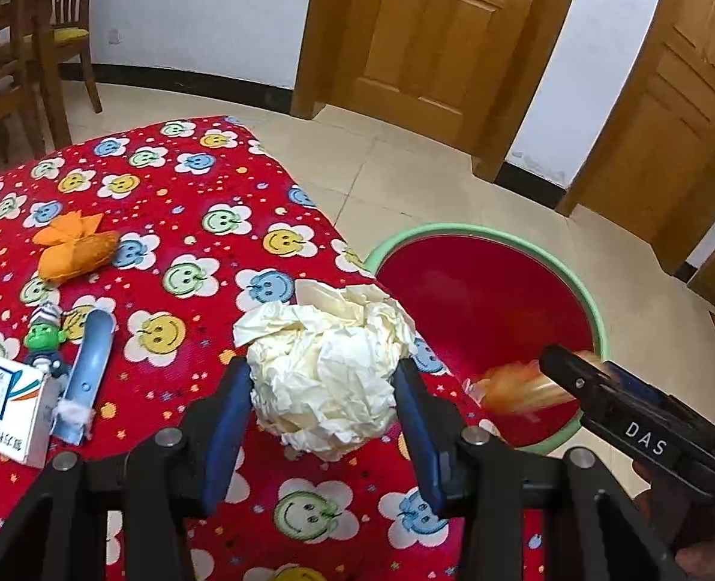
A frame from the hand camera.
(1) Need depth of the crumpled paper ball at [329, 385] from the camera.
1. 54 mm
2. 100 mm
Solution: 2. 100 mm
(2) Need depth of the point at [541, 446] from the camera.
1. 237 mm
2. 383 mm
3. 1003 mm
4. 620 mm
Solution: 1. 237 mm
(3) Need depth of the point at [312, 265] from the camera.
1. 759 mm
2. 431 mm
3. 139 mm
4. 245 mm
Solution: 4. 245 mm
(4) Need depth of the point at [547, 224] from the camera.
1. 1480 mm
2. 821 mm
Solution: 1. 1480 mm
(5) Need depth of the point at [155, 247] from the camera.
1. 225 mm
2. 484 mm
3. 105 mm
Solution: 1. 225 mm
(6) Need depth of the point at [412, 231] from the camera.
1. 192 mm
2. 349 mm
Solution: 2. 349 mm
